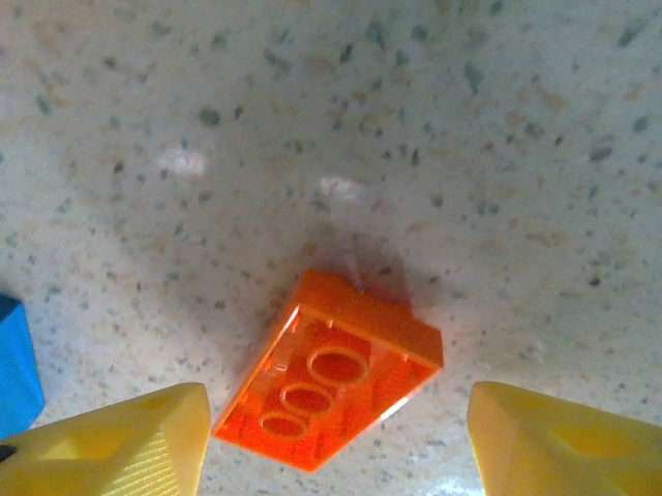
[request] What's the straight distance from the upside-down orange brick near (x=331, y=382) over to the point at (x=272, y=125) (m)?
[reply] 0.053 metres
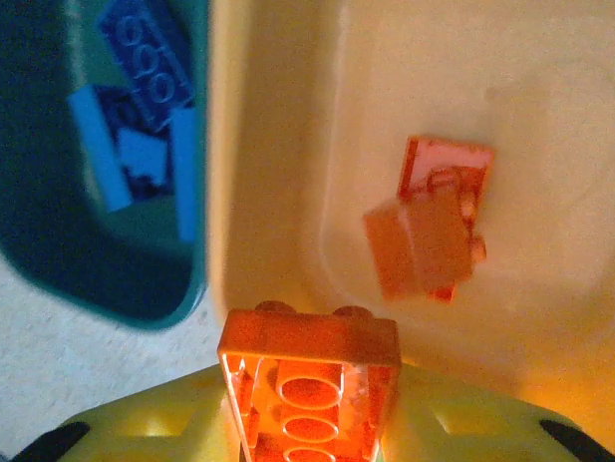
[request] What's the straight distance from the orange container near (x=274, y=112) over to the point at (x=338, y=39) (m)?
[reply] 0.044 metres
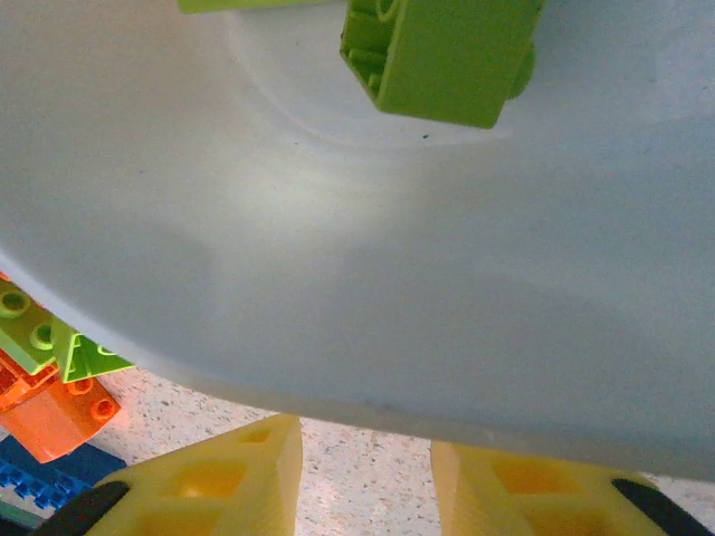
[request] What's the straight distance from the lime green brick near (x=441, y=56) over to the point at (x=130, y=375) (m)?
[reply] 0.199 metres
